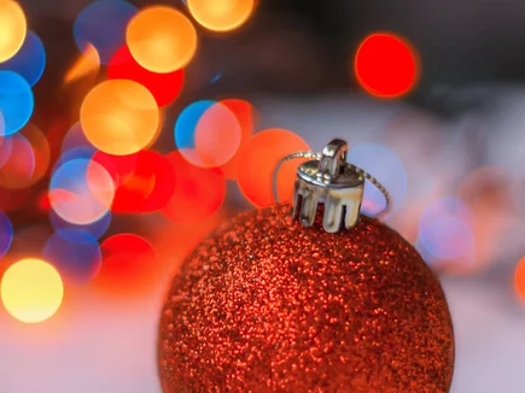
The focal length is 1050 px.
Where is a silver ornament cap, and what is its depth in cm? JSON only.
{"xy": [330, 189], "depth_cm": 21.1}
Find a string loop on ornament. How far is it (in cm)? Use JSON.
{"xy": [343, 166], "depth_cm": 21.5}
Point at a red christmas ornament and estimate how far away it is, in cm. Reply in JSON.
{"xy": [303, 334], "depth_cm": 20.9}
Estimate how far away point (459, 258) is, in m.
0.31
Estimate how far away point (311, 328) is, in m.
0.21
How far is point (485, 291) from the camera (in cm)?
29.3
